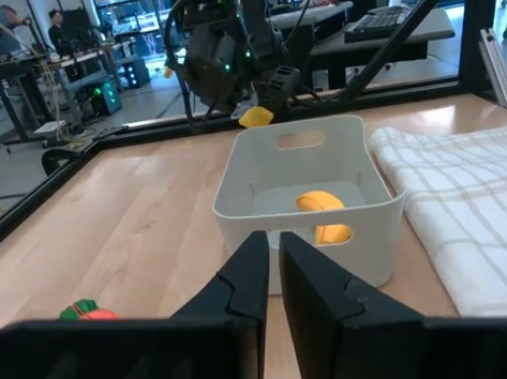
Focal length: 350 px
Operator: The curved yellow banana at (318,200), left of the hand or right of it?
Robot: right
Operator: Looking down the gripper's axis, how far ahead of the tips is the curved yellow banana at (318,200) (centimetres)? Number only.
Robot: 21.5
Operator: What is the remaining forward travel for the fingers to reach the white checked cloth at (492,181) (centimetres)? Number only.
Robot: 21.6
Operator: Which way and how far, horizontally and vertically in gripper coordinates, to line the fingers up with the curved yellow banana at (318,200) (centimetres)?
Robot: right by 6.1, down by 6.9
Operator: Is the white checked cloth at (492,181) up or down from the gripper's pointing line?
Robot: down
